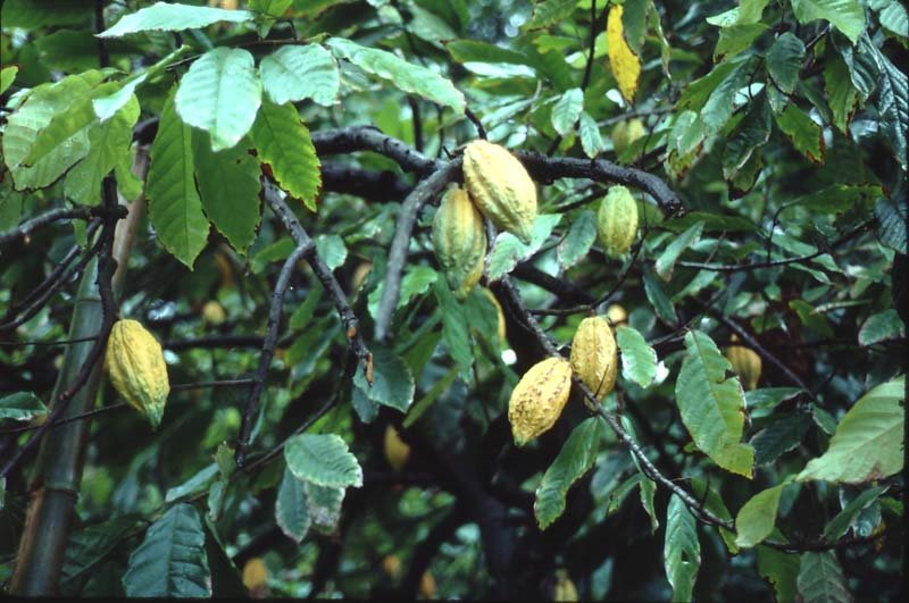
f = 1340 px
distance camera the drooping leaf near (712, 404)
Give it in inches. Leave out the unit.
75.9
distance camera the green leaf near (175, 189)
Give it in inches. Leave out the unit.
74.9
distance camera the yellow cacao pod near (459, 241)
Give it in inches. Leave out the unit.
70.6
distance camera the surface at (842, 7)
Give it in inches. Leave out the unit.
75.4
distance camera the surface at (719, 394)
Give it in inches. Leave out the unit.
76.1
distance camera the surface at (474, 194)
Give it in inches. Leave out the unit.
71.1
